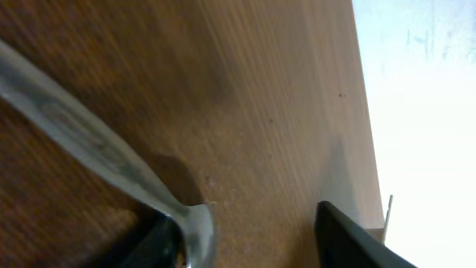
**How far do I shift left or right to line up with the thin metal utensil in cm?**
left by 5.3

**camera to the thin metal utensil distance pls
Report lengths in cm.**
6.1

**In this wrist-cam shot, should you move up or down to point straight at the thin metal utensil?**
up

